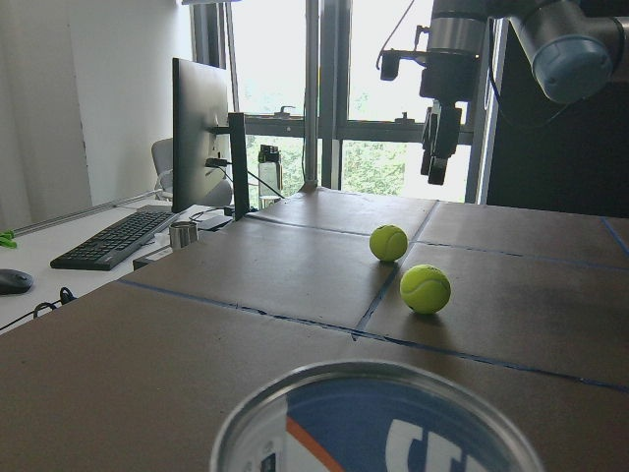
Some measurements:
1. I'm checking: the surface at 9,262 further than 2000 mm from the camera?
no
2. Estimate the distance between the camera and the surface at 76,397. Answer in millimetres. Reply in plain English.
The surface at 76,397 sits about 452 mm away.
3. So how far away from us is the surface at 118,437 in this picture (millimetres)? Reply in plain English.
About 402 mm.
